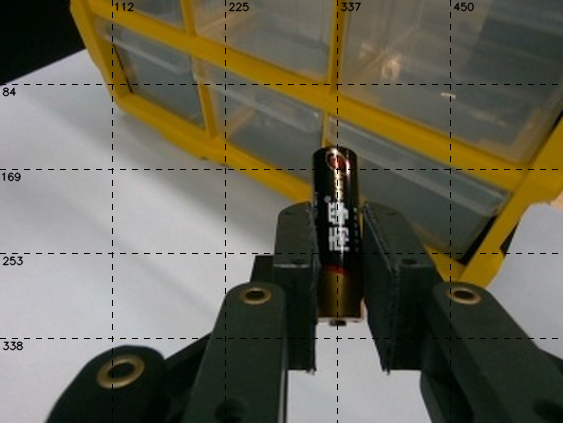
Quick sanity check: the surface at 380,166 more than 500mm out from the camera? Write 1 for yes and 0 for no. 0
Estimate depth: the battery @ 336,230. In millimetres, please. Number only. 105
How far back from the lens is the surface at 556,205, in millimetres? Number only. 345
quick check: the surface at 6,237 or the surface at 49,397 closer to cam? surface at 49,397
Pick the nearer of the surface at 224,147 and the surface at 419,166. surface at 419,166
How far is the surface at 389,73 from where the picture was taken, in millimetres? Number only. 201
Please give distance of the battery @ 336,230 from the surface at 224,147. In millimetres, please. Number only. 259
